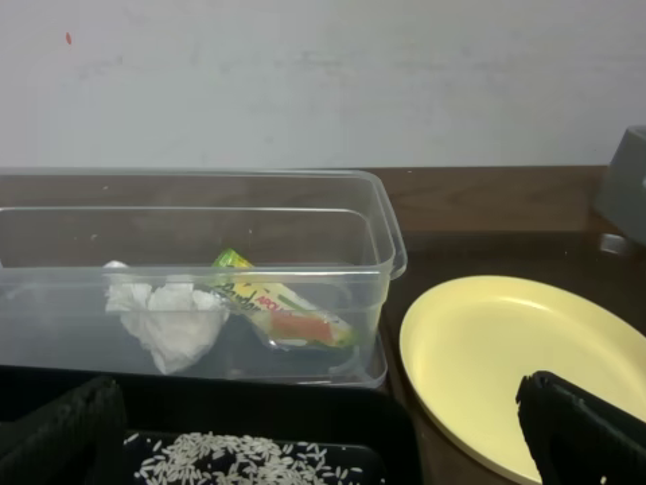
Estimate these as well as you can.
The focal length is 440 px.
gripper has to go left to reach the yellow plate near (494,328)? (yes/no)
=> No.
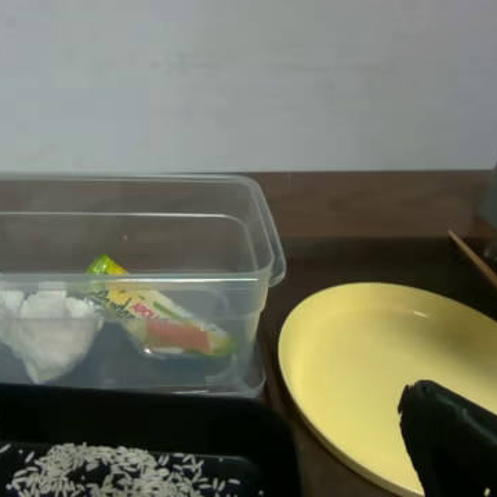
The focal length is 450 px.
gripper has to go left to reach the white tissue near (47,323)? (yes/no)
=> Yes.
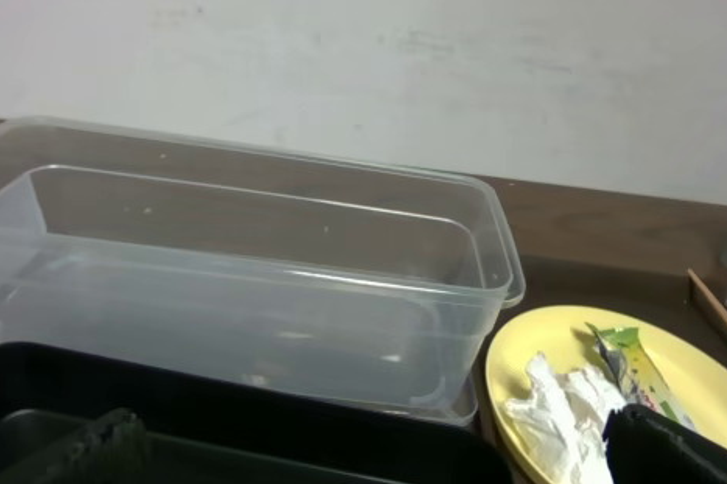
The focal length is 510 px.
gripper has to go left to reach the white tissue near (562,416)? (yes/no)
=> No.
